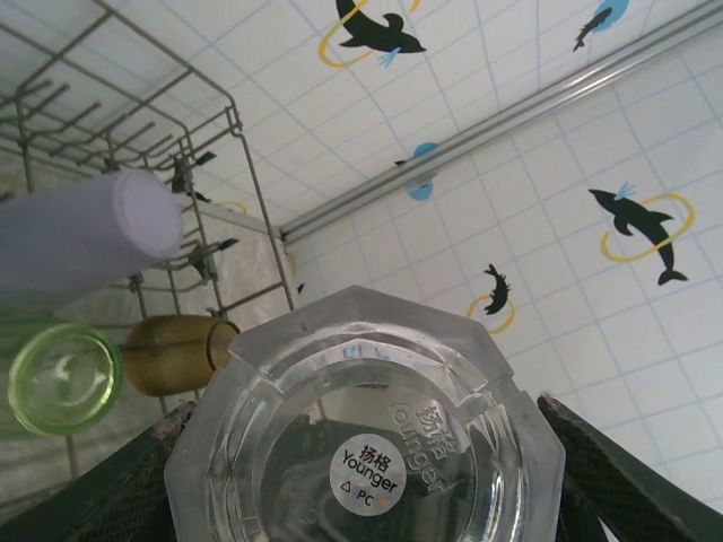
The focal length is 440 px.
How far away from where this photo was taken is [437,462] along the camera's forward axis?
3.10 inches

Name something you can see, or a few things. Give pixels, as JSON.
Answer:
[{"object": "clear cup", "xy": [364, 429]}]

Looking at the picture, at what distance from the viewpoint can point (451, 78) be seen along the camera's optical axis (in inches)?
24.02

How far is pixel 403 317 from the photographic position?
8.5 centimetres

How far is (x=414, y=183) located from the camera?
0.813 meters

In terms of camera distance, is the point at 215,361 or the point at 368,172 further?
the point at 368,172

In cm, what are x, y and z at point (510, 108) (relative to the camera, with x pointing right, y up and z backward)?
(25.0, 27.4, -73.5)

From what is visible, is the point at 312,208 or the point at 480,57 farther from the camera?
the point at 312,208

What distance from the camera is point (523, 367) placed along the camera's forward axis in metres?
0.717

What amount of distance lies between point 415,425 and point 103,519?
50mm

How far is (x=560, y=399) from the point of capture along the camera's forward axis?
692 mm

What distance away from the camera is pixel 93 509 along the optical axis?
2.19 inches

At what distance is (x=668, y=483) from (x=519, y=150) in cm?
76.4

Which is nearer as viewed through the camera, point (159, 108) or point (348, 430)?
point (348, 430)

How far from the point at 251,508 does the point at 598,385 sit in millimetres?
721

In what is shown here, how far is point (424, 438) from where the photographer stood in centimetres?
8.1

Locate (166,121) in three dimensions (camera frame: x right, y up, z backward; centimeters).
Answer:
(-22.0, 17.3, -50.1)

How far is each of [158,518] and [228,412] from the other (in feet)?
0.072
